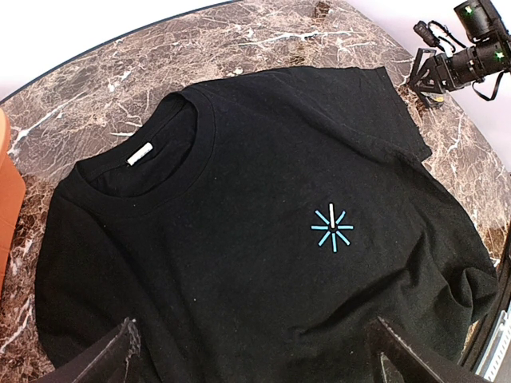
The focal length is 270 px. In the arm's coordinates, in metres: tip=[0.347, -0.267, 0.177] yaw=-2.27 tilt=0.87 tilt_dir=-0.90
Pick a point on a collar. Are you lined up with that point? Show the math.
Collar: pixel (164, 116)
Spot straight below the gripper: (216, 321)
Offset right in the picture ≈ -0.069 m
Offset up in the picture ≈ 0.219 m
Picture right, in the arm's axes = (cos(yaw), sin(yaw)) = (cos(-2.27), sin(-2.27)) = (-0.644, -0.765)
Picture up, in the arm's axes = (-sin(yaw), cos(yaw)) = (0.765, -0.644)
Move = offset right × picture right + offset up × picture up = -0.069 × (-0.644, -0.765) + 0.219 × (0.765, -0.644) = (0.212, -0.088) m
New position = tip + move = (0.347, -0.267) + (0.212, -0.088) = (0.559, -0.355) m
Length of the move = √(0.212² + (-0.088)²) = 0.230 m
Lined up (within 0.02 m)? 0.230 ≥ 0.02, so no
